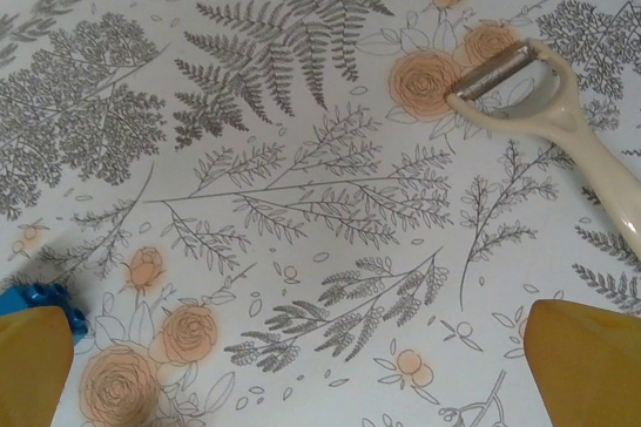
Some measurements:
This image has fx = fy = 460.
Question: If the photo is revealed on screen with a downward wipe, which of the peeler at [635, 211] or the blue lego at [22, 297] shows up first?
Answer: the peeler

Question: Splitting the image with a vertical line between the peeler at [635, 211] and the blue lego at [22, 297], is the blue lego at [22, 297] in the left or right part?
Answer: left

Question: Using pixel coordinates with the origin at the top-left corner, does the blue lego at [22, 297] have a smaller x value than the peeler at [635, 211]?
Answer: yes

